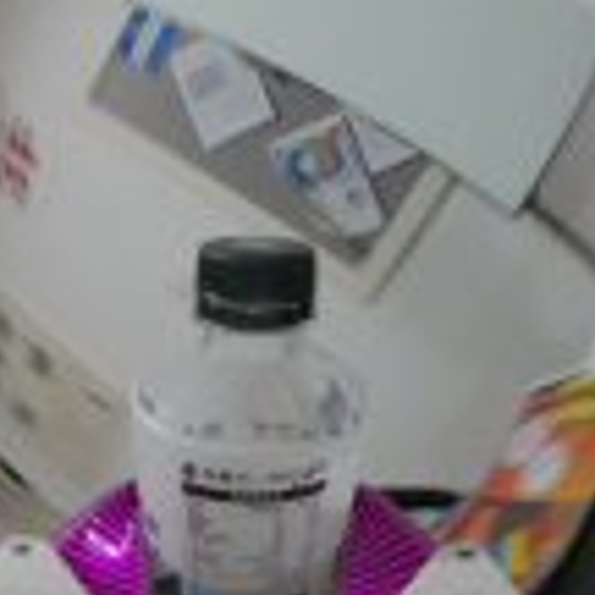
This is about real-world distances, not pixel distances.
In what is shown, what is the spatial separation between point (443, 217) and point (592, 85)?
0.566m

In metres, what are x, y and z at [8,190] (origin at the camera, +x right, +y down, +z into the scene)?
(-0.997, -0.376, 1.430)

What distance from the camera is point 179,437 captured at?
9.5 cm

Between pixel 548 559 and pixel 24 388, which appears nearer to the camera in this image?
pixel 548 559

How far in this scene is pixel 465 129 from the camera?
27.87 inches

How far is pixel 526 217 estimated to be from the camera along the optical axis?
110.0cm

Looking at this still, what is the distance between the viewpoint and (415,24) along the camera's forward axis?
0.697m

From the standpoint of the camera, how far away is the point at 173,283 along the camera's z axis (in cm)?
137.4

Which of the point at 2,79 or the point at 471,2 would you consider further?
the point at 2,79

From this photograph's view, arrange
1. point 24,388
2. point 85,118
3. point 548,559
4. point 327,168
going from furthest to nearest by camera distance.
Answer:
point 24,388 → point 85,118 → point 327,168 → point 548,559

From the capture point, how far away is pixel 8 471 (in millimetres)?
1773

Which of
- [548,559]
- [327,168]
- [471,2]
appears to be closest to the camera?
[548,559]

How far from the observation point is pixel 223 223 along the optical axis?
51.14 inches

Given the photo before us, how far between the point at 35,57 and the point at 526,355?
175.9cm

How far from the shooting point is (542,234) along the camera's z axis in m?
1.098

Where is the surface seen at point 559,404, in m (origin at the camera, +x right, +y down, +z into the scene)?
(0.296, 0.119, 0.473)

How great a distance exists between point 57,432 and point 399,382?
127.3 cm

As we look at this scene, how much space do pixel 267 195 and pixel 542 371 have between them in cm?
87.9

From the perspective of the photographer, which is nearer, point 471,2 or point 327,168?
point 471,2

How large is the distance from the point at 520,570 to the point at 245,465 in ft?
1.255

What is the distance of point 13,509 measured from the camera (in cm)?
183.9

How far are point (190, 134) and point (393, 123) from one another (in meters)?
0.684

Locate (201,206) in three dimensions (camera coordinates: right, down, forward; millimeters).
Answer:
(-264, -252, 1300)
